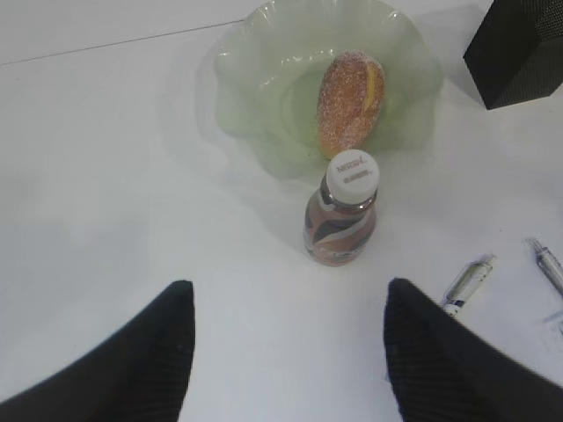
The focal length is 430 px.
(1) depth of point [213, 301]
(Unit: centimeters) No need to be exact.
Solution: 40 cm
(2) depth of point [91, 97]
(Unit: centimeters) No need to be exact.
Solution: 47 cm
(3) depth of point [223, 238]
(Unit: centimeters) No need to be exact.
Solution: 42 cm
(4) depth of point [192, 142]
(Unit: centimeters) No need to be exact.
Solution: 45 cm
